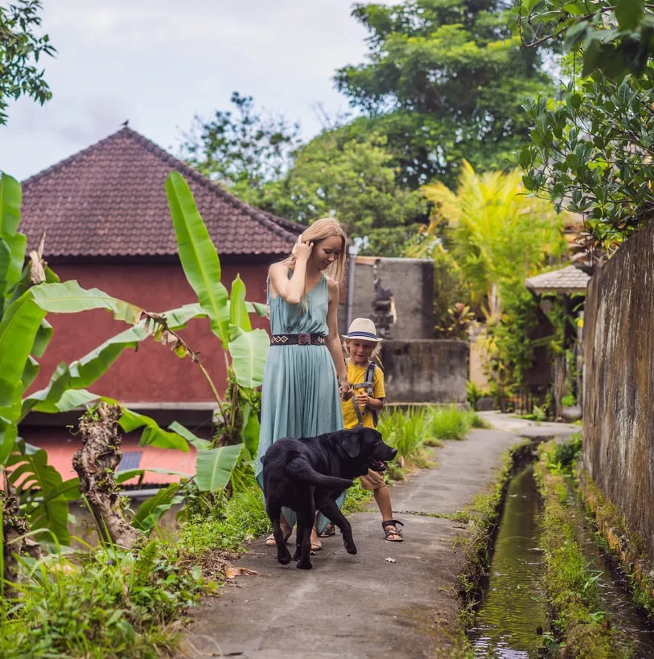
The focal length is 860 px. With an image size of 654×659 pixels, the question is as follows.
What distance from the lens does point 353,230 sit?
88.8 ft

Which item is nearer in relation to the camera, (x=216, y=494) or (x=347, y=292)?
(x=216, y=494)

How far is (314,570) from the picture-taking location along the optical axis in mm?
4543

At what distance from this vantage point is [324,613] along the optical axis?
12.3ft

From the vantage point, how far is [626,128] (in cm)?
520

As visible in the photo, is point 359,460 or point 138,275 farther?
point 138,275

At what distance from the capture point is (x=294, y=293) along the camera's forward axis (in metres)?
4.89

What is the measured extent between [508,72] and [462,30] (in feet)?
9.43

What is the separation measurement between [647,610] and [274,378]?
2391 millimetres

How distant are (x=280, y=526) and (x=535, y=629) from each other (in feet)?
4.65

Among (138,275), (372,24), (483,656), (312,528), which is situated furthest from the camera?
(372,24)

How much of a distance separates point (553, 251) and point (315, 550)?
17850mm

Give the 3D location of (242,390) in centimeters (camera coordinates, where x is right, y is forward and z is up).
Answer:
(-78, 796, -56)

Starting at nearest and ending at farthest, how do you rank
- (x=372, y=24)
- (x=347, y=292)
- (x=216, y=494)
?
1. (x=216, y=494)
2. (x=347, y=292)
3. (x=372, y=24)

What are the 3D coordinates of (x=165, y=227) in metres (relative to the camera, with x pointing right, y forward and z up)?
(-3.08, 16.41, 1.94)

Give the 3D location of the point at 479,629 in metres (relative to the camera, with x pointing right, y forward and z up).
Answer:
(0.78, 4.41, -1.54)

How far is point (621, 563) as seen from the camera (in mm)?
5504

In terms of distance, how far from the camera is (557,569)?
529 cm

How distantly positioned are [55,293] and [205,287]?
5.03 feet

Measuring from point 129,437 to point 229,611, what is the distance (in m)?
12.1

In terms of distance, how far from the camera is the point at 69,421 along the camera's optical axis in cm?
1527

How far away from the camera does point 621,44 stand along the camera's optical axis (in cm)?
244

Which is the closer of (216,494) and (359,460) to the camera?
(359,460)
